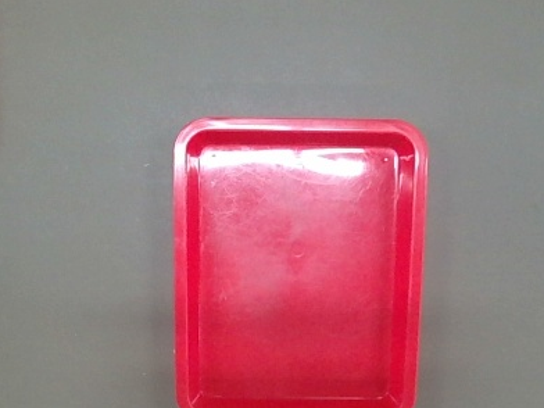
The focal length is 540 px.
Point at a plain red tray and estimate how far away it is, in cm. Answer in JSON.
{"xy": [300, 214], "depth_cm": 59.2}
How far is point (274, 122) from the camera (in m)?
0.552
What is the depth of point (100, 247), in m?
0.600
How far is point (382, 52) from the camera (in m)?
0.569
